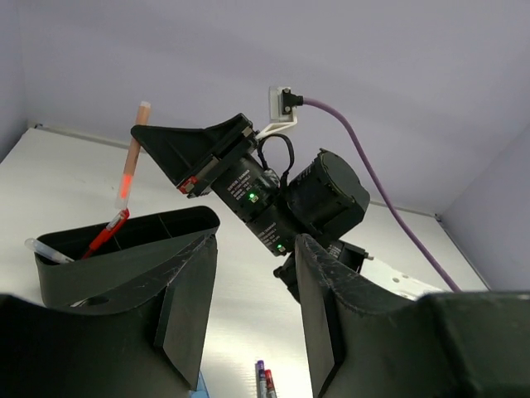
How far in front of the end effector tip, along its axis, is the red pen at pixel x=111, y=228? About 151 millimetres.
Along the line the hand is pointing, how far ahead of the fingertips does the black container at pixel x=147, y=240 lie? About 168 millimetres.
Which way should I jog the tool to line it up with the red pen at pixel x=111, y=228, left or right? Left.
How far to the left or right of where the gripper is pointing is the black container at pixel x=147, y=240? 164 millimetres left.
